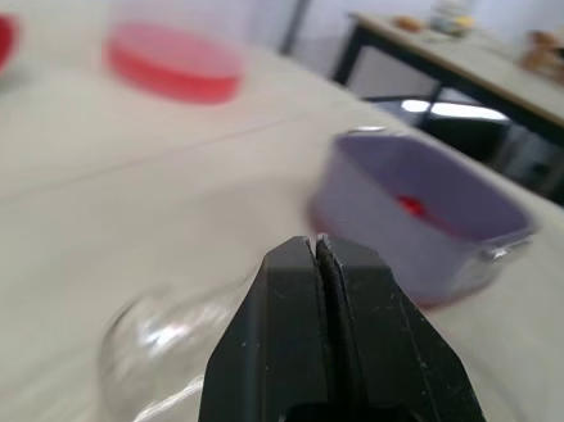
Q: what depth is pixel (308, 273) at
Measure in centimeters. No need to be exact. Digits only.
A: 7
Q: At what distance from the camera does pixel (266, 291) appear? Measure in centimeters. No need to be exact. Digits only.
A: 7
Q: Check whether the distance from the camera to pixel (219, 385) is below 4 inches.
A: yes
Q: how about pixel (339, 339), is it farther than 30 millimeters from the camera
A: yes
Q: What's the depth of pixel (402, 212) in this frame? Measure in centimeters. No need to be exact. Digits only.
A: 35
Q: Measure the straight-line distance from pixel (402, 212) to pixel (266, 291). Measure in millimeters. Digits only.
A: 289
